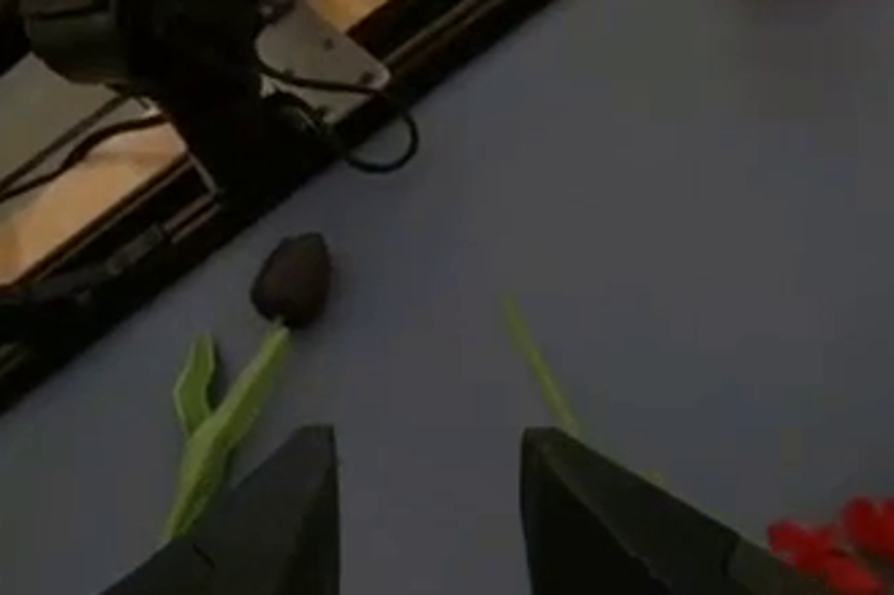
In standard image coordinates, is the x value of the leaf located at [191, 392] greater than half the image width? -> no
If a curtain were drawn across the photo starting from the left edge, would the leaf be hidden before the centre is? -> yes
